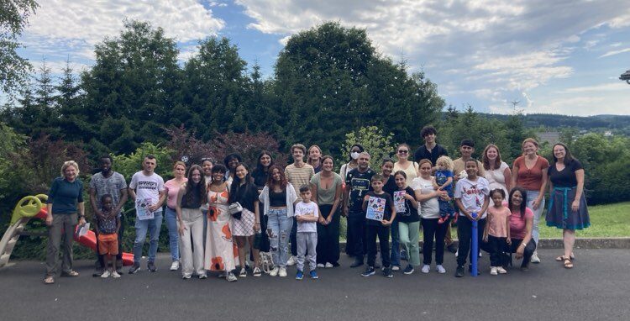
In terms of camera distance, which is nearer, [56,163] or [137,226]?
[137,226]

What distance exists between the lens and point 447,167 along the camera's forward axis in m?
6.76

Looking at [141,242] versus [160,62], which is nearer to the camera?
[141,242]

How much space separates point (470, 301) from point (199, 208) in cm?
403

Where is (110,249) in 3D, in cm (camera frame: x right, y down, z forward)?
(-311, 135, 669)

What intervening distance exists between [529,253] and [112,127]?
2247 centimetres

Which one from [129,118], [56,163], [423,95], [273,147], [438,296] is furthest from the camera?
[423,95]

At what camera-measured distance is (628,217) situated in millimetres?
16547

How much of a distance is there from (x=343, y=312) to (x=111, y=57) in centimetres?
2516

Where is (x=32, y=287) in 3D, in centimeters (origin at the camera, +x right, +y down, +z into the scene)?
(-396, 178, 618)

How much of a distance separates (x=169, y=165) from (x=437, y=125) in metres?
24.0

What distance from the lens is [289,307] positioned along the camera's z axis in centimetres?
521

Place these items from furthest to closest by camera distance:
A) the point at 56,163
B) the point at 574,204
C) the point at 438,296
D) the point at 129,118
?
the point at 129,118
the point at 56,163
the point at 574,204
the point at 438,296

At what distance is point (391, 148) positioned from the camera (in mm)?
17906

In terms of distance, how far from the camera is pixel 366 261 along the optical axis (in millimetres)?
7266

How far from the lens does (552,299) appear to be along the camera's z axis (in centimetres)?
537

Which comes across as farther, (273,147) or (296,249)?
(273,147)

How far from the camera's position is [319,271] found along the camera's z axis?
6.90 metres

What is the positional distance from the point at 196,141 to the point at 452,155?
46.9 feet

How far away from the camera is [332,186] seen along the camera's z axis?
7.02m

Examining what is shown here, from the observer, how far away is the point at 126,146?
79.1 ft

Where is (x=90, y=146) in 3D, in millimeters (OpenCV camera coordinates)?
(-11668, -720, 22875)

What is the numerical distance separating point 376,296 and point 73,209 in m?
4.66
